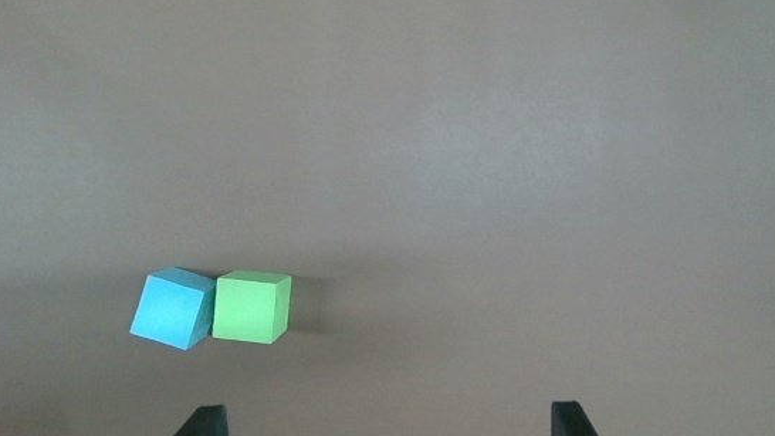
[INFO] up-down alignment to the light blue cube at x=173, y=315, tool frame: 87 millimeters down
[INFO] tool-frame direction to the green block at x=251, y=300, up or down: down
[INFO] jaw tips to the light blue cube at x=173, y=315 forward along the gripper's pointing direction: 369 millimeters
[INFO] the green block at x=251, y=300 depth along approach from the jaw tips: 370 millimeters
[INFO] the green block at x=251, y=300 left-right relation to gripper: left
